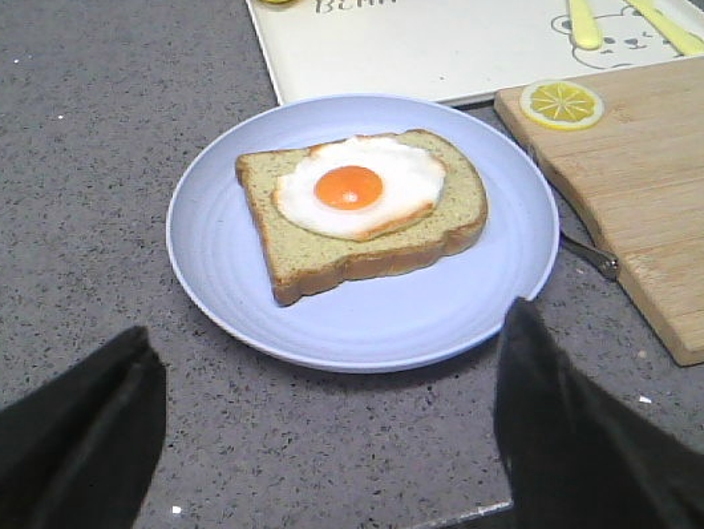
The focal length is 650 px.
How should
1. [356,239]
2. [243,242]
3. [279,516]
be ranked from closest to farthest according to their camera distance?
[279,516] → [356,239] → [243,242]

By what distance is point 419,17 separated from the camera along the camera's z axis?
0.584m

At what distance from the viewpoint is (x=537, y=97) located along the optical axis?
1.529 ft

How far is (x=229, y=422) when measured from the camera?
32.2 centimetres

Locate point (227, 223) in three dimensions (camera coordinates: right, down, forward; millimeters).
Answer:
(-78, -25, 406)

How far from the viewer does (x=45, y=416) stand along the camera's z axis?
3.12 inches

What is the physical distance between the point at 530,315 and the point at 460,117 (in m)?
0.345

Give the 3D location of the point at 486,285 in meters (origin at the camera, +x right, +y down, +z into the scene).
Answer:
(0.077, 0.012, 0.372)

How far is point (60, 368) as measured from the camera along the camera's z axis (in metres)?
0.344

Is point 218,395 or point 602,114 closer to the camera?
point 218,395

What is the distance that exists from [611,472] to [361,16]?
22.29 inches

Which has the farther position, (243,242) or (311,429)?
(243,242)

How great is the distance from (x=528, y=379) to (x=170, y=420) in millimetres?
256

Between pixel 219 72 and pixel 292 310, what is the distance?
0.865 feet

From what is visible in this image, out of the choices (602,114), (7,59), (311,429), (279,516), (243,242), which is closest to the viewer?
(279,516)

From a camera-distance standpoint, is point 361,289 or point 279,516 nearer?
point 279,516

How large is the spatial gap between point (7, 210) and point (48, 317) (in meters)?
0.104

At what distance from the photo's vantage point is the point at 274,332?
13.70 inches

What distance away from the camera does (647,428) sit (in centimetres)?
8.3

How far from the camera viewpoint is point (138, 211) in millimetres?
424

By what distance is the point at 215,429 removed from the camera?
0.320m

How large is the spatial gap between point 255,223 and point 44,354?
13.4 cm

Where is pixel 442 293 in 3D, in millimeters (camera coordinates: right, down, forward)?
(52, 16, 371)
